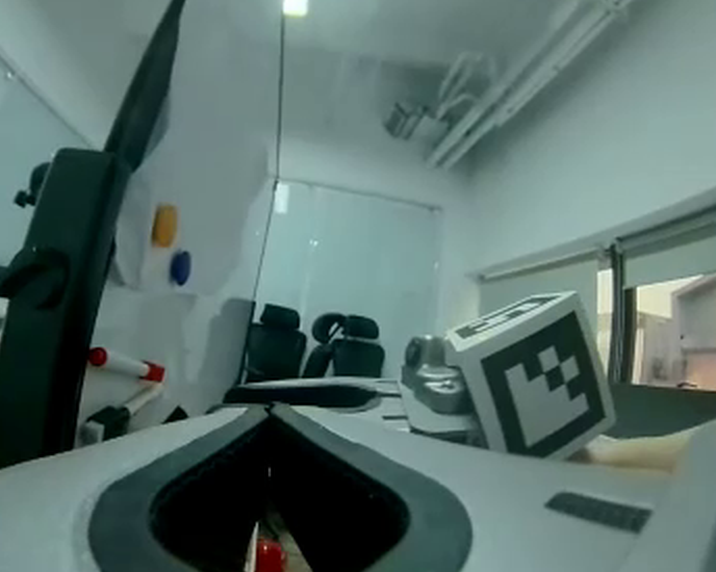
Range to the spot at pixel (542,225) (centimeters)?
224.6 centimeters.
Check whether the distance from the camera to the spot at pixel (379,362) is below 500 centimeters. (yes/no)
Yes.
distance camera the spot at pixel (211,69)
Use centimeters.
16.8 centimeters.
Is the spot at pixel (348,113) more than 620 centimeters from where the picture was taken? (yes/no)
No.
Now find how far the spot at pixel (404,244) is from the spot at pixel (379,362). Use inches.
41.8 inches.
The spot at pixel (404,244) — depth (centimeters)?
291.3 centimeters.
